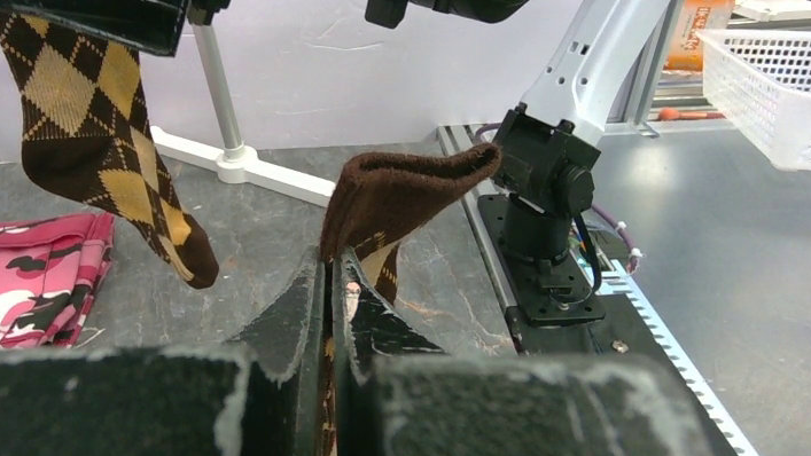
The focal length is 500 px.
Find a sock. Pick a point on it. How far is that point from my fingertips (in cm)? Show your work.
Where the fingertips would meet: pixel (330, 256), depth ≈ 14.9 cm
Sock: pixel (91, 160), depth ≈ 30.1 cm
Ahead = object depth - fingertip depth = 30.1 - 14.9 = 15.2 cm
Right of the fingertips ≈ -14.8 cm
Down from the fingertips ≈ -3.9 cm
Total distance = √(ahead² + right² + down²) = √(15.2² + (-14.8)² + (-3.9)²) = 21.6 cm
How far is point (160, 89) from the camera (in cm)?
73.2
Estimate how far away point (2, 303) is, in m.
0.450
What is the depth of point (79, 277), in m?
0.479
